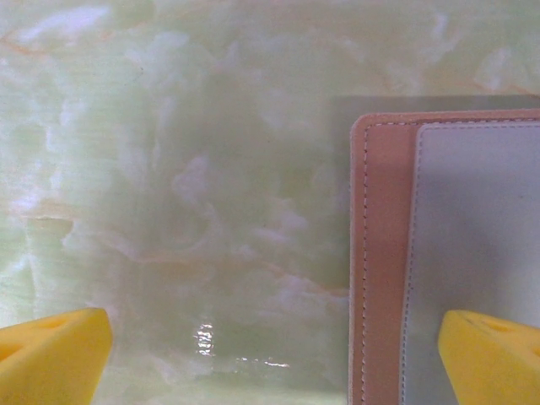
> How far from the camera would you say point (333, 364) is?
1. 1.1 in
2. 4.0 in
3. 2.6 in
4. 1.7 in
2
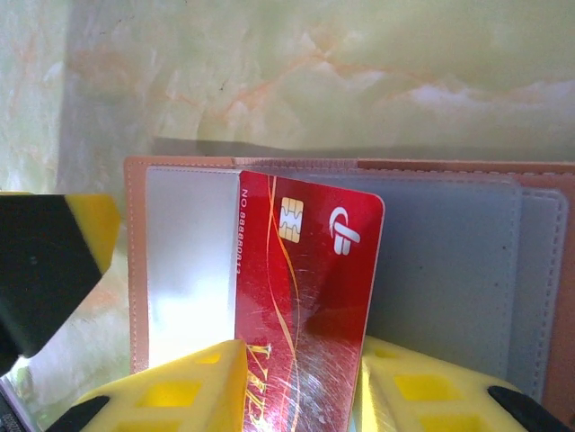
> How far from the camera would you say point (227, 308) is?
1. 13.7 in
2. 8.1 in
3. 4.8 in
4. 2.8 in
3
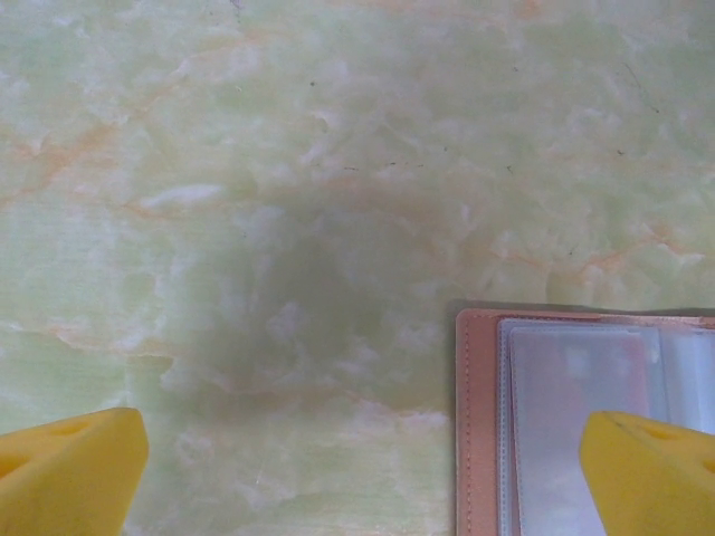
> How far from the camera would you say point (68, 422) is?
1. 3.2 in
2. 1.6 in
1
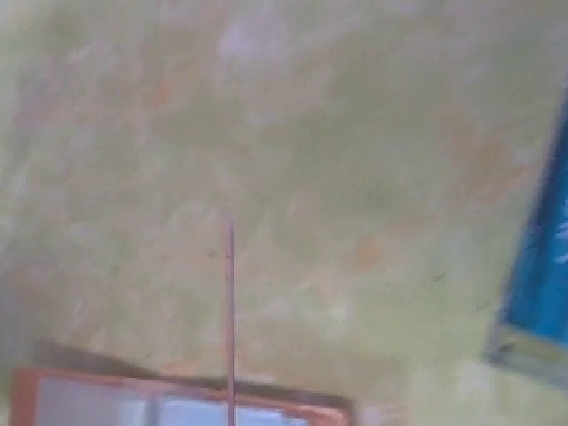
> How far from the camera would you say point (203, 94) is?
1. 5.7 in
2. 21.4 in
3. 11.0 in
3
